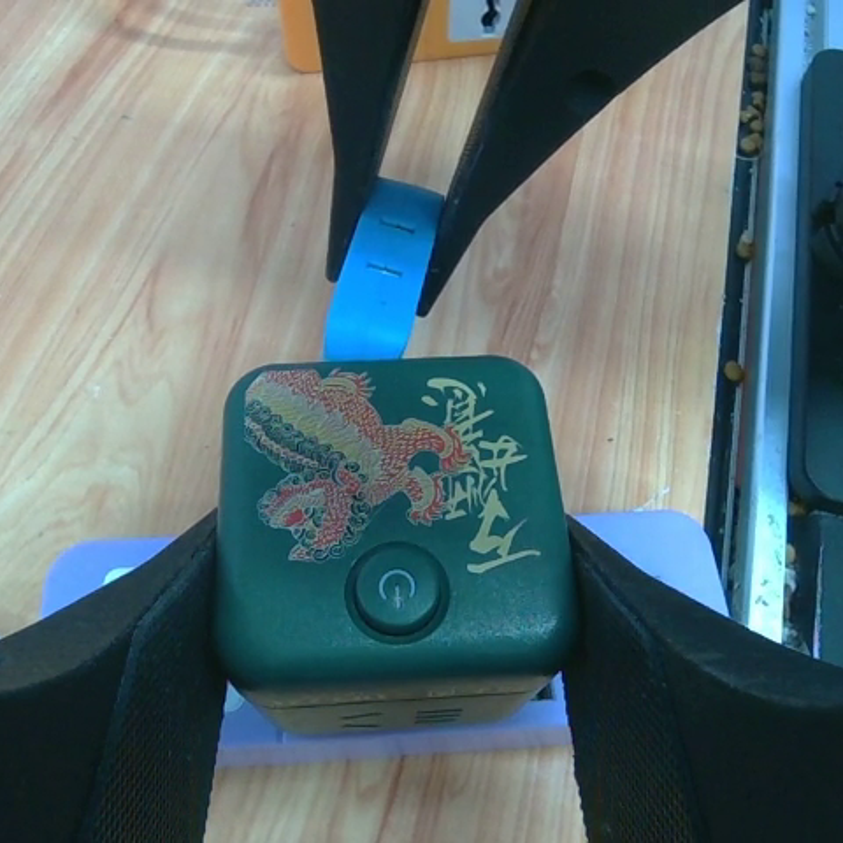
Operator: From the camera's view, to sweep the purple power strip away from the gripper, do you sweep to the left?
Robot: no
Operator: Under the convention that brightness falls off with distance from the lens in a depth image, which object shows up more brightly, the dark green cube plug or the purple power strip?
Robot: the dark green cube plug
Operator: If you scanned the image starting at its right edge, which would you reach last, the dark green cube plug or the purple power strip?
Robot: the dark green cube plug
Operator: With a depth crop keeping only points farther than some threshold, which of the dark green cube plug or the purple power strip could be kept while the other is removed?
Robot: the purple power strip
